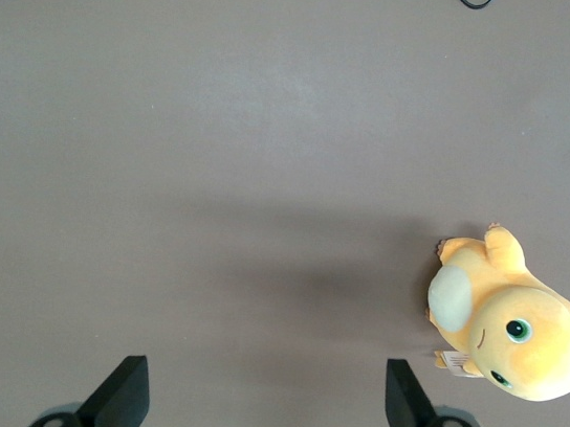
So how far away from us is the spot at (354, 116) in this picture? Reply in plain English.
561 millimetres from the camera.
So how far away from us is the spot at (436, 282) in this picture? Reply in plain English.
553 millimetres from the camera.
So how far away from us is the spot at (528, 70) in this picture? Reply in plain English.
551 millimetres from the camera.
